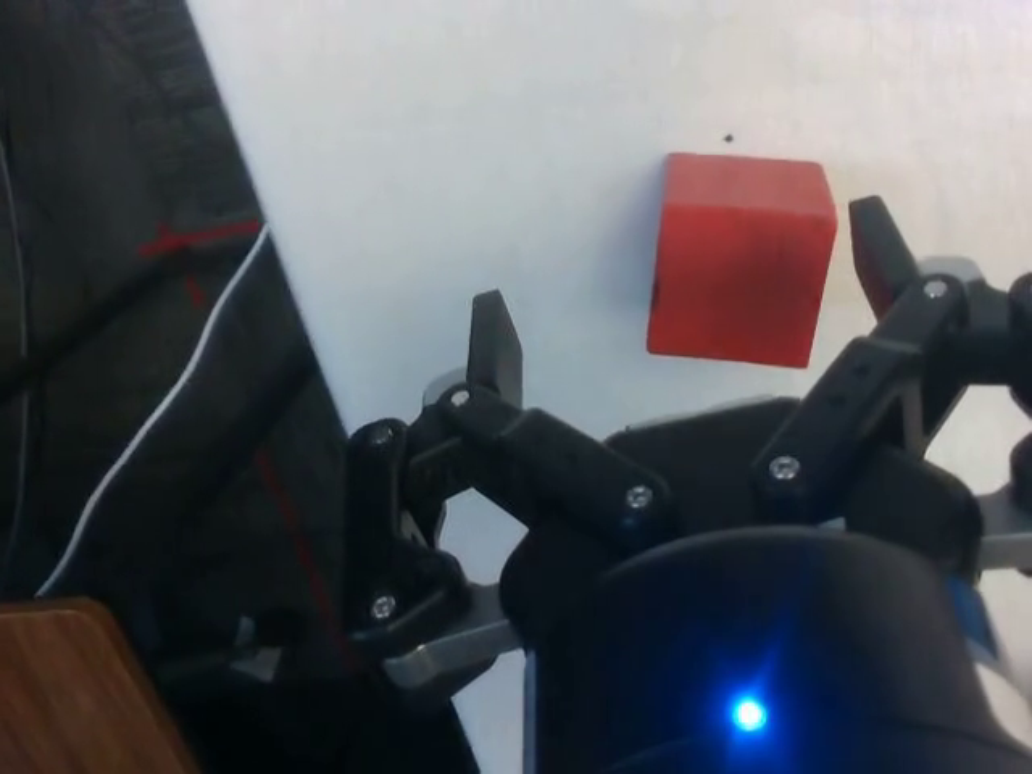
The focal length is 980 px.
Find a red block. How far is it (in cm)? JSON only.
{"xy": [742, 260], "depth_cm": 28.2}
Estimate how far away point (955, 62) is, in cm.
29.3
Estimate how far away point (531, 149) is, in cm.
32.8
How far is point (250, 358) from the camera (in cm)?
135.4
